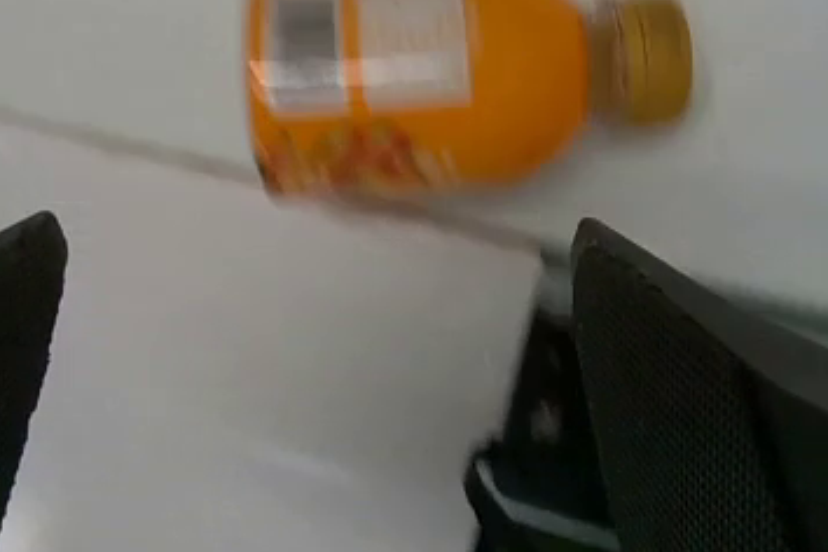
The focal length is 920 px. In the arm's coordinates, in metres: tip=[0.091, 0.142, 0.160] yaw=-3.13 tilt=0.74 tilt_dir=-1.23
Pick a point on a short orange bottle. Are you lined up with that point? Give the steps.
Short orange bottle: at (424, 78)
Where the gripper would land if it went straight down: (431, 142)
Offset right in the image ~ -0.002 m
Offset up in the image ~ 0.017 m
Image right, in the arm's axes = (cos(yaw), sin(yaw)) = (cos(-3.13), sin(-3.13)) = (-1.000, -0.012)
Image up, in the arm's axes = (-sin(yaw), cos(yaw)) = (0.012, -1.000)
Move = offset right * image right + offset up * image up = -0.002 * (-1.000, -0.012) + 0.017 * (0.012, -1.000) = (0.002, -0.017) m
Target = tip + move = (0.091, 0.142) + (0.002, -0.017) = (0.093, 0.125) m
Length of the move = sqrt(0.002**2 + (-0.017)**2) = 0.017 m
Lined up (within 0.02 m)? 0.017 < 0.02, so yes
